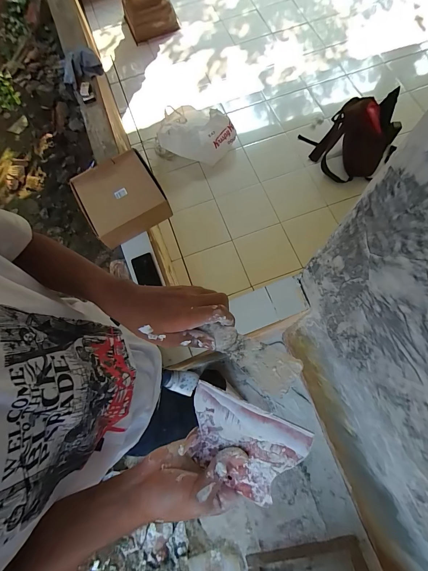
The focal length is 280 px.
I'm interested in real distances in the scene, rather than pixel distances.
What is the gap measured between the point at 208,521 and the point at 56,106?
9.419ft

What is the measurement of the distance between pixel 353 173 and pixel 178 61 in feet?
5.226

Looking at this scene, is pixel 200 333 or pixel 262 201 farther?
pixel 262 201

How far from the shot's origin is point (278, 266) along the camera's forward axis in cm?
155.5

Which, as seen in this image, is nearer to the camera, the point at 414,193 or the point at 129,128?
the point at 414,193

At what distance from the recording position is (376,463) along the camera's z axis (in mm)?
868

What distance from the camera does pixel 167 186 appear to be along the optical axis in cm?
178.5

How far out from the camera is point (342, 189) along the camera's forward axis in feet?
5.396

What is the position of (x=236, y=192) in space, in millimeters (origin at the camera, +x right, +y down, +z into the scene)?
(139, -571, 1716)

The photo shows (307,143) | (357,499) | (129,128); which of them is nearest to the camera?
(357,499)

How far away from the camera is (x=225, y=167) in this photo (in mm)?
1743

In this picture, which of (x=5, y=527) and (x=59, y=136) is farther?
(x=59, y=136)

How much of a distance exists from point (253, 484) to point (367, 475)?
37.00 inches

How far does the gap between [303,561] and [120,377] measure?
133.7 cm

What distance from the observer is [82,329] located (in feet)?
1.280

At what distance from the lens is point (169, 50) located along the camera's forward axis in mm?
2191

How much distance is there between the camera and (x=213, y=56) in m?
2.099

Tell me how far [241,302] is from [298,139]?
1.402 meters

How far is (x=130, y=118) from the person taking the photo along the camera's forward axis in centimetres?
198.0

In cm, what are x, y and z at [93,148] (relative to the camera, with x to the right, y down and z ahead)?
(-50.1, -57.1, 116.7)

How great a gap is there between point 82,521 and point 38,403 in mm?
163

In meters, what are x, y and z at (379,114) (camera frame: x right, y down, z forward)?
(0.881, -0.906, 1.490)

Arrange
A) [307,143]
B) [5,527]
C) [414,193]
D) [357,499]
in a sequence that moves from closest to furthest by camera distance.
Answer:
1. [5,527]
2. [414,193]
3. [357,499]
4. [307,143]
